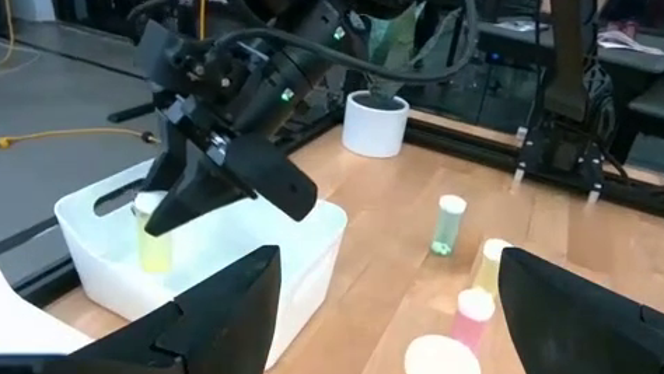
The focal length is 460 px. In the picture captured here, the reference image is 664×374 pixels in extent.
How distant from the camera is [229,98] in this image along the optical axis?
0.976ft

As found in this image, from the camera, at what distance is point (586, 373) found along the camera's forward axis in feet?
0.23

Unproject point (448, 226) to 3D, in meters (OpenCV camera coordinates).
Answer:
(0.119, 0.040, 0.458)

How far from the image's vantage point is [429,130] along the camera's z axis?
0.76 metres

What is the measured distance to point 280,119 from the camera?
0.31 m

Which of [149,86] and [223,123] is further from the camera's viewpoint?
[149,86]

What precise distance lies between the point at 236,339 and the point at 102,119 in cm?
308.4

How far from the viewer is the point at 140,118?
292.0 cm

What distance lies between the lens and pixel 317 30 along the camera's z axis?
1.017ft

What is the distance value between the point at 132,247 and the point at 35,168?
7.220 feet

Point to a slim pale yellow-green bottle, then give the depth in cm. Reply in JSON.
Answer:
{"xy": [156, 236], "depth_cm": 33.2}

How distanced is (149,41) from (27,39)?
179.10 inches

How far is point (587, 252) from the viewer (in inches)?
20.16

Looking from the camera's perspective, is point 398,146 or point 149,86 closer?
point 398,146

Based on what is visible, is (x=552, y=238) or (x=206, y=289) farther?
(x=552, y=238)

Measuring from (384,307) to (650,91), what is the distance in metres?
0.94

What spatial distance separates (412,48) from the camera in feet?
2.01

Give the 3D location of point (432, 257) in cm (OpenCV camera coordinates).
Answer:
(10.5, 7.3, 46.9)
